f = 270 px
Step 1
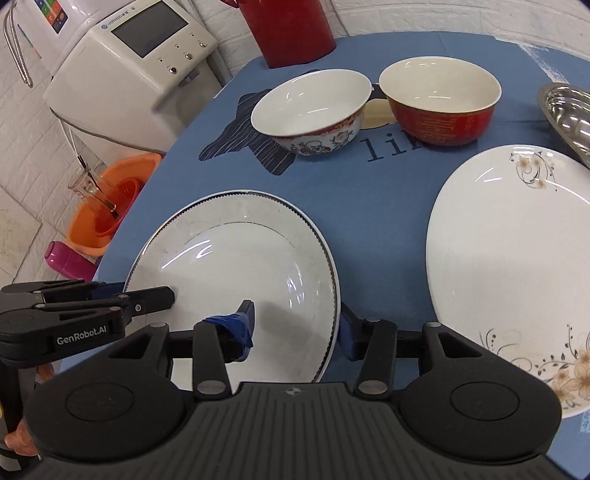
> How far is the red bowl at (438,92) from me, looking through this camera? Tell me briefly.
Looks like 0.214 m.
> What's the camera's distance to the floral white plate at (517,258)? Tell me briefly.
Maybe 0.135 m.
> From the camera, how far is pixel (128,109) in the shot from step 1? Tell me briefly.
Close to 0.449 m.
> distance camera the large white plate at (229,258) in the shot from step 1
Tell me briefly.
Approximately 0.181 m.
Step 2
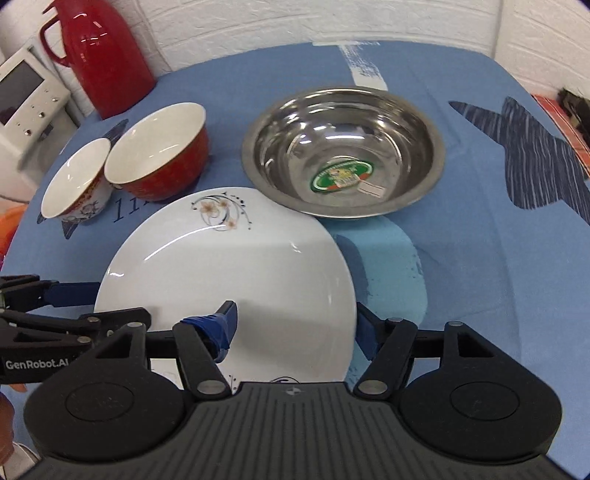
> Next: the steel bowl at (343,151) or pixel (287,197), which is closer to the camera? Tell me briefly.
Pixel (287,197) sits closer.
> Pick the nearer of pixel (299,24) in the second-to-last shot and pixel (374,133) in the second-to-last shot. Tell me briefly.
Pixel (374,133) in the second-to-last shot is closest.
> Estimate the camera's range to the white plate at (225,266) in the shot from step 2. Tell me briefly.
Estimated at 0.166 m.
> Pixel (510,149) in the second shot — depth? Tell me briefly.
0.213 m, roughly.
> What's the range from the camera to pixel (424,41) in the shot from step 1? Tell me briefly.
Approximately 0.333 m.
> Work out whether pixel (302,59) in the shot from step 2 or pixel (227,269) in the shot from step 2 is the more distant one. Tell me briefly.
Looks like pixel (302,59) in the shot from step 2.
